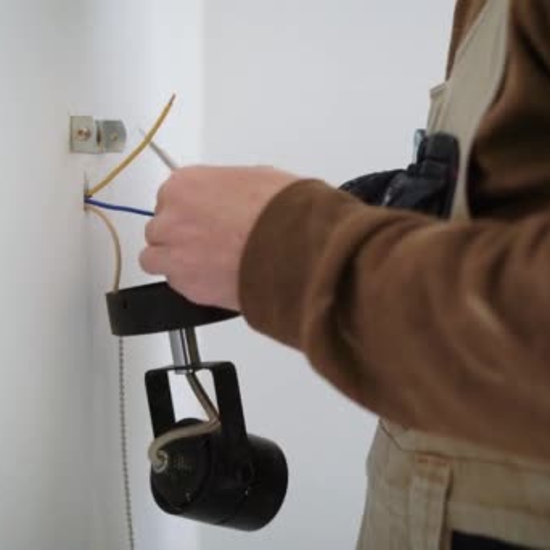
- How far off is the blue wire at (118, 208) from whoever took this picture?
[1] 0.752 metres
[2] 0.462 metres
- 1
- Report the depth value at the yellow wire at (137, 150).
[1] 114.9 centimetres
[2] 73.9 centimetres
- 2
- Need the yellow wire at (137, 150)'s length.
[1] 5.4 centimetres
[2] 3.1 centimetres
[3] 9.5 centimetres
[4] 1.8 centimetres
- 3
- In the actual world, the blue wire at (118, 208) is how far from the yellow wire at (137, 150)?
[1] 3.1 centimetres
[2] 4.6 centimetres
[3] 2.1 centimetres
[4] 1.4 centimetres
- 2
